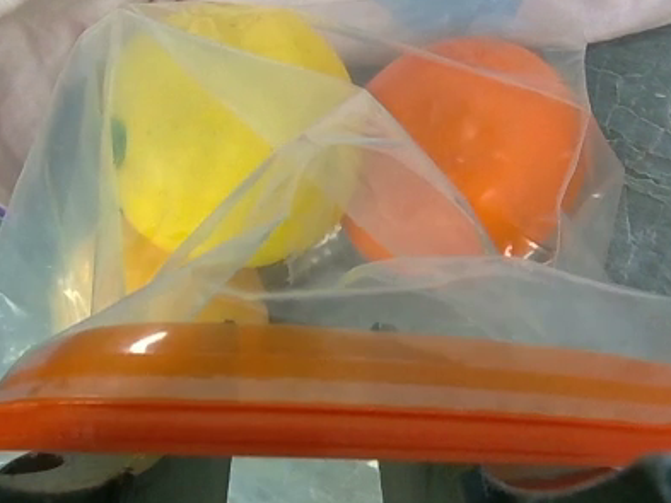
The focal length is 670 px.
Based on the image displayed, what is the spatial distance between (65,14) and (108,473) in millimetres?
244

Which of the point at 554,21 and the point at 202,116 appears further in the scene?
the point at 554,21

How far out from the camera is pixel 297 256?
0.607 ft

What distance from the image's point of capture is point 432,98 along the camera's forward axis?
205 millimetres

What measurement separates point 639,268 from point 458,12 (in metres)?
0.115

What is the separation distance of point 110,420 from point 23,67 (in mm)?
243

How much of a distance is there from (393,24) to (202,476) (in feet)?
0.676

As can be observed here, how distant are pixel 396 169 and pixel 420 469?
4.59 inches

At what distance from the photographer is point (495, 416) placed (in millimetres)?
83

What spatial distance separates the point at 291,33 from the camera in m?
0.197

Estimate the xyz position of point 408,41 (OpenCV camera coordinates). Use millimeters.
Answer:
(28, -81, 257)

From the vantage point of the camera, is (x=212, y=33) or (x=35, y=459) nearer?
(x=35, y=459)

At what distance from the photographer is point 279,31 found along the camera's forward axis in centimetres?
19.7

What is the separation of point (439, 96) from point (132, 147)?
0.093 m

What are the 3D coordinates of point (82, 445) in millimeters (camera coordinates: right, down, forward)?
(-31, 24, 80)

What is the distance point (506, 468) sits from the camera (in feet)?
0.238

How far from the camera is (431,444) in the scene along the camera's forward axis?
81 millimetres

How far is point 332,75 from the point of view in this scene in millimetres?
195

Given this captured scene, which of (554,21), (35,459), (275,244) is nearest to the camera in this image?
(35,459)

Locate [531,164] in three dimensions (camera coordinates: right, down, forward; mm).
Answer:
(59, -26, 201)

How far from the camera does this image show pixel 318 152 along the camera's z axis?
0.596 ft

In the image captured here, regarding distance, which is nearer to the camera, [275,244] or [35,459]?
[35,459]

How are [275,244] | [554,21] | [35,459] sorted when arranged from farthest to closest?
[554,21] → [275,244] → [35,459]
